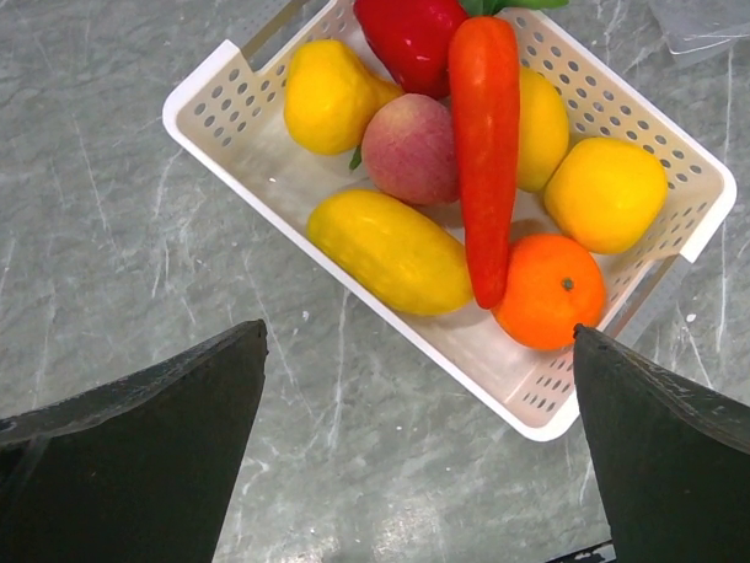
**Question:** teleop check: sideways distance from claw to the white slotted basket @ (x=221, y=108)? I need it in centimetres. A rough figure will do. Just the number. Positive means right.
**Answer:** -13

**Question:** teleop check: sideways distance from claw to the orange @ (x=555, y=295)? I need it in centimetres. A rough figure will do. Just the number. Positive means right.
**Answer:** 7

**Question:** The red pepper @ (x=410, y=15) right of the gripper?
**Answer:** Nope.

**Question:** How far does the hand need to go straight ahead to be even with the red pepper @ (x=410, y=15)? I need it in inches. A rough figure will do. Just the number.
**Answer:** 10

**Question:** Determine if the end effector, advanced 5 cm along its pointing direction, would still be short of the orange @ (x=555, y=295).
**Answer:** Yep.

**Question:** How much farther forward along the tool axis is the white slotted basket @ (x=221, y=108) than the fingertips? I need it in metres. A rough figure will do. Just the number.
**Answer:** 0.21

